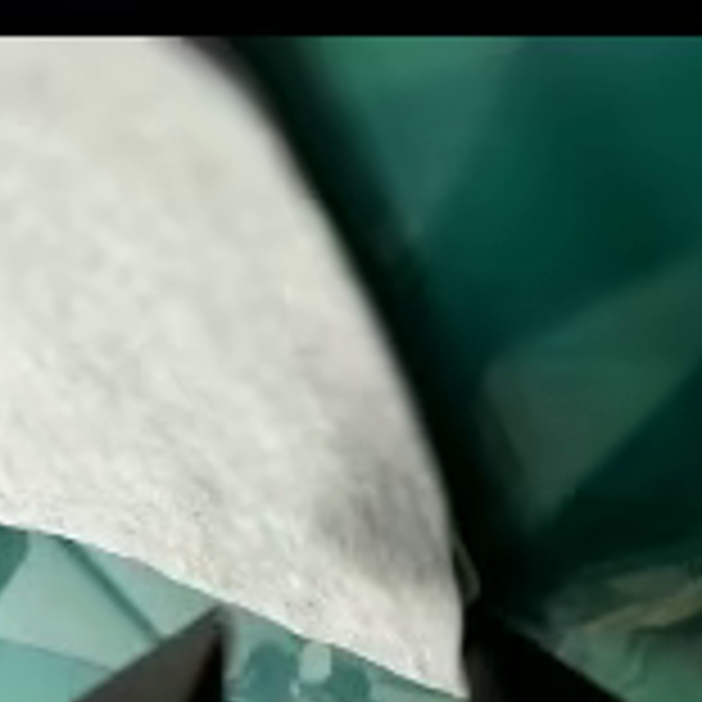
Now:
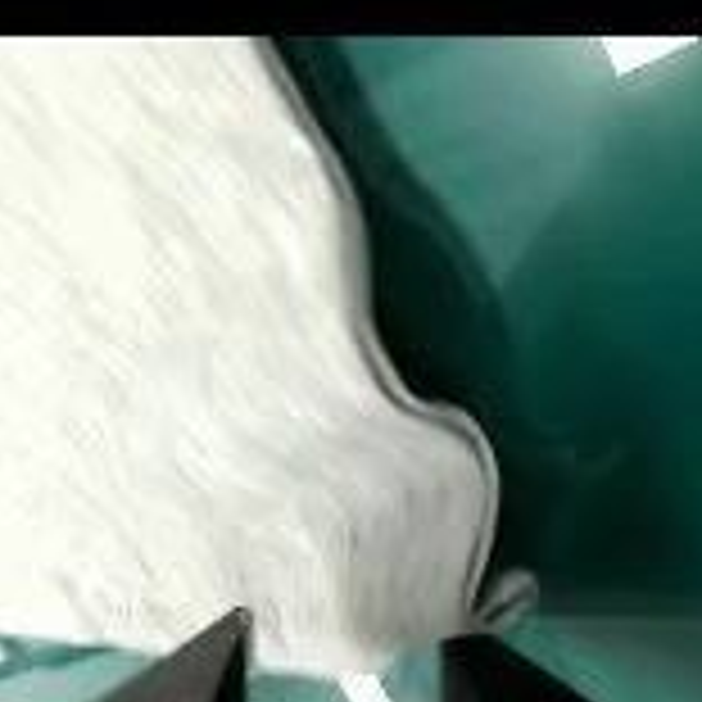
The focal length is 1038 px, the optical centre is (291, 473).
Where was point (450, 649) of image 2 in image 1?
on the gripper
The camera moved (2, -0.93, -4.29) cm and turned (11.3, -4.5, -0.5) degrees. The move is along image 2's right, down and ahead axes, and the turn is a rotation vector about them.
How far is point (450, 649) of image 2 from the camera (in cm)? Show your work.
In image 1: it moves with the camera, so can't triangulate
Depth by eye ≈ 15.0 cm
